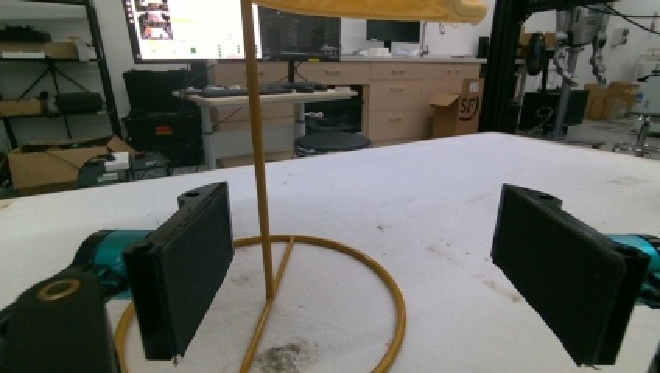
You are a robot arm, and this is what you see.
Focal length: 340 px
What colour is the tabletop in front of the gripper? The tabletop is white.
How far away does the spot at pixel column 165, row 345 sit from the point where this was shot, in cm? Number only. 6.6
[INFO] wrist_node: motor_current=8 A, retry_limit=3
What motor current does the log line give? The log line gives a motor current of 8 A.
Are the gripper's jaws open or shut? The gripper's jaws are open, with a wide gap between them.
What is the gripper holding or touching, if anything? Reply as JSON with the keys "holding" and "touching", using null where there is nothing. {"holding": null, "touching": null}
